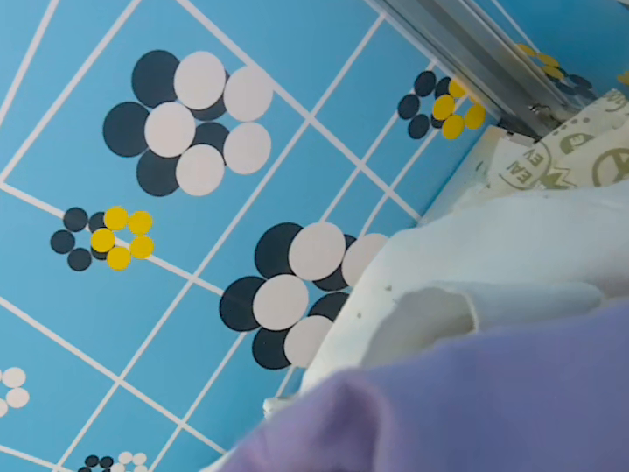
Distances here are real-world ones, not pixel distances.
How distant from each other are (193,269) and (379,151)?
188mm

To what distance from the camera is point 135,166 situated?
45.3 cm

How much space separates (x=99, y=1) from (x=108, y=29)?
0.75 inches

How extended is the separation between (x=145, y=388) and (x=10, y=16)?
0.33 meters

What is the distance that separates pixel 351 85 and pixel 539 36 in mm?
130

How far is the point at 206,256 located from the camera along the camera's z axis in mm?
513

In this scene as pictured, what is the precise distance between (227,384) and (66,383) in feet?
0.52

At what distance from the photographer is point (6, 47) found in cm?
37.7

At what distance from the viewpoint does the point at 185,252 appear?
0.50 meters

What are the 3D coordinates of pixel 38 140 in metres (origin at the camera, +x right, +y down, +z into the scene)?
(-0.207, -0.069, 0.409)

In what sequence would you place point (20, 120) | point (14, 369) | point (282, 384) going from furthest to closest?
point (282, 384) → point (14, 369) → point (20, 120)

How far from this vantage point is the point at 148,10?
0.41 metres

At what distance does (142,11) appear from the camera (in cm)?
41.3

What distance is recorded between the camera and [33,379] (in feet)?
1.57

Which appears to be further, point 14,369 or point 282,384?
point 282,384

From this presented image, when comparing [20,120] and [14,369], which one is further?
[14,369]

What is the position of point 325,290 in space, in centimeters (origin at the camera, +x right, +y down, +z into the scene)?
(0.5, 4.9, 58.5)

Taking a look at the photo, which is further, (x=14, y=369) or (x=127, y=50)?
(x=14, y=369)

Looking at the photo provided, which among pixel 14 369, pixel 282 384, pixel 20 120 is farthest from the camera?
pixel 282 384

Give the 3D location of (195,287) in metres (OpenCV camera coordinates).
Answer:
(-0.108, 0.044, 0.520)

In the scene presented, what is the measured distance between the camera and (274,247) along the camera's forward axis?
54.1cm

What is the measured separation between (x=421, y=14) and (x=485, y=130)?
135 millimetres

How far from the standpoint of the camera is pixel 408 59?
0.53 metres
